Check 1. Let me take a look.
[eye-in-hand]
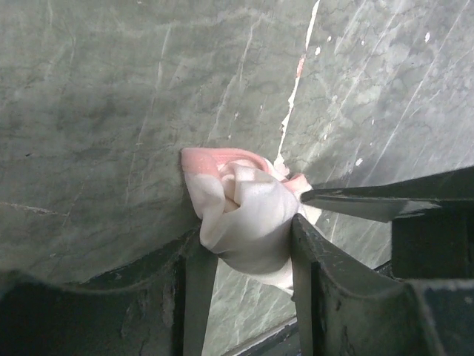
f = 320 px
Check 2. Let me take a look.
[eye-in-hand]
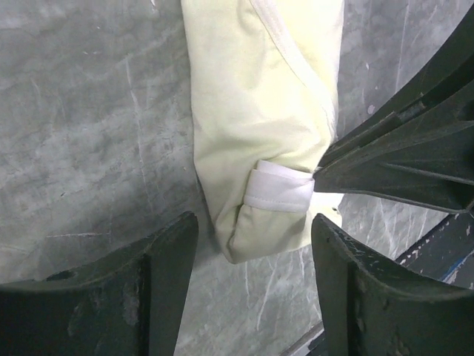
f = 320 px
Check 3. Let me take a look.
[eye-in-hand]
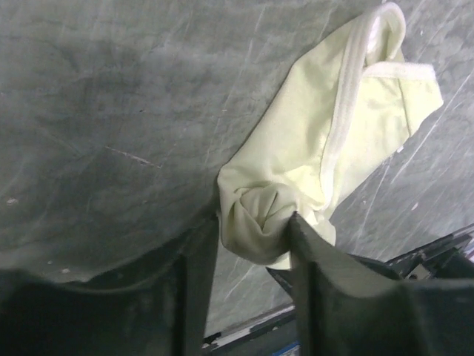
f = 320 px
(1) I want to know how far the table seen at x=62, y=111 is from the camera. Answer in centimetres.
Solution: 9.7
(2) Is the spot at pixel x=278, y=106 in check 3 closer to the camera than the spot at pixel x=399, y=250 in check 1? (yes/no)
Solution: yes
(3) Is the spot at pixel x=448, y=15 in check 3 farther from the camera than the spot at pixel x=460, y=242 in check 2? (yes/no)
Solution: no
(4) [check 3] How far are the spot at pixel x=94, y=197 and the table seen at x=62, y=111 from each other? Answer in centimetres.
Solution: 3.2
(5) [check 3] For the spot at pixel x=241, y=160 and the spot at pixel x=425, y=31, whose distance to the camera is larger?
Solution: spot at pixel x=425, y=31
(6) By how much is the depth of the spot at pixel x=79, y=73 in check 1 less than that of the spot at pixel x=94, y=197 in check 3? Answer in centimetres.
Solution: 2.1
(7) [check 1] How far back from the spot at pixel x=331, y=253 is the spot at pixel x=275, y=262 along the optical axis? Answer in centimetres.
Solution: 4.1
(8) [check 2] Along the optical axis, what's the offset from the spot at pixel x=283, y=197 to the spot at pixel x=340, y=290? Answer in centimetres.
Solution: -6.2
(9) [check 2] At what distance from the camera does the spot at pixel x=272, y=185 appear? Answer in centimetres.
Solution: 14.6
